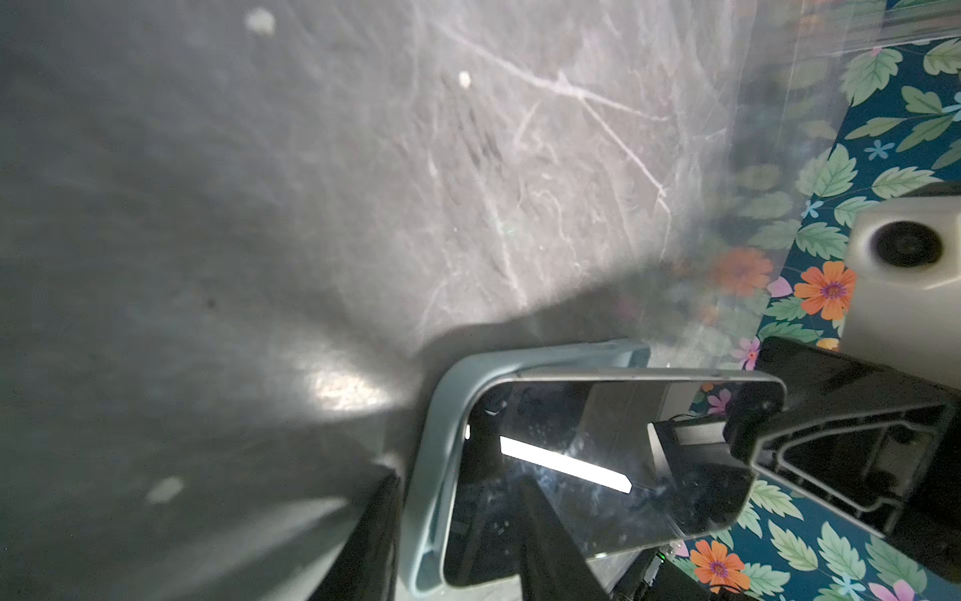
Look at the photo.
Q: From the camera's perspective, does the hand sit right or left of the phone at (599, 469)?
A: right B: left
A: B
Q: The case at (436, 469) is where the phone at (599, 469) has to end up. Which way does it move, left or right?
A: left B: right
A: A
